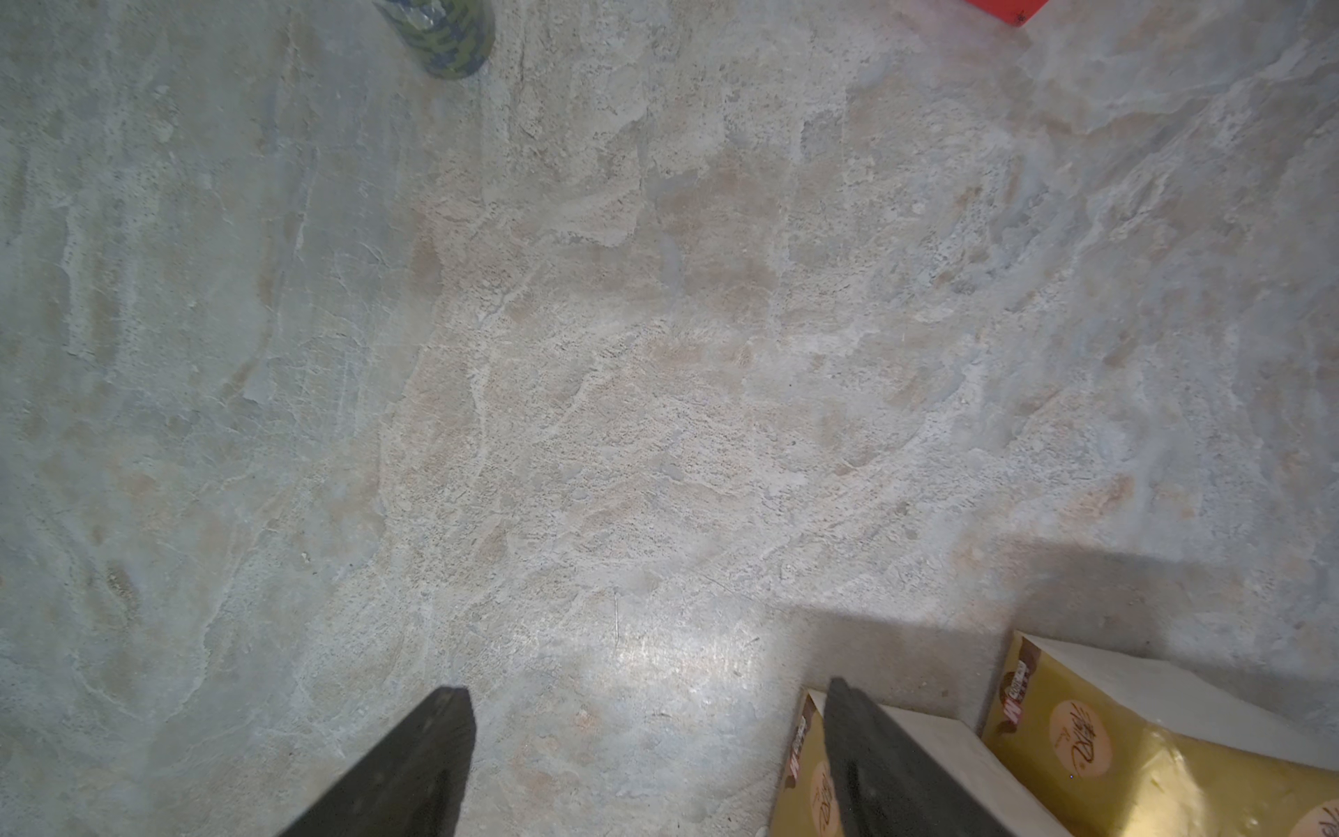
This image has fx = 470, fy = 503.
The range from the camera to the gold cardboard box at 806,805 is 8 inches.
